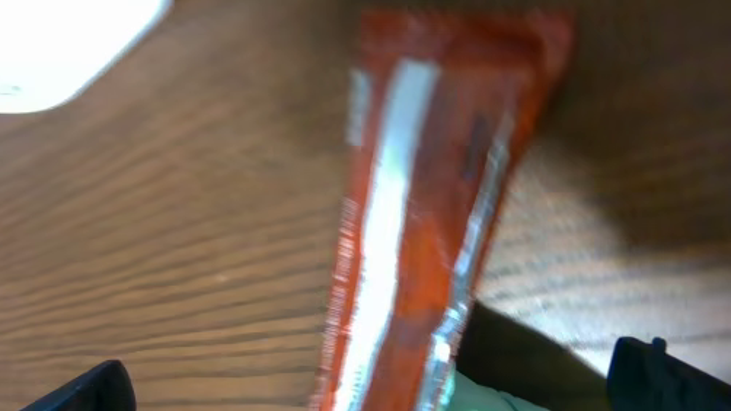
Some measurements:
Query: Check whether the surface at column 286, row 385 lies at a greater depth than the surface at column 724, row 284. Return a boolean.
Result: true
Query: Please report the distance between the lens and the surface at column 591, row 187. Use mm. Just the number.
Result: 115
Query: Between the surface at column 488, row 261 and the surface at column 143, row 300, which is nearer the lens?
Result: surface at column 488, row 261
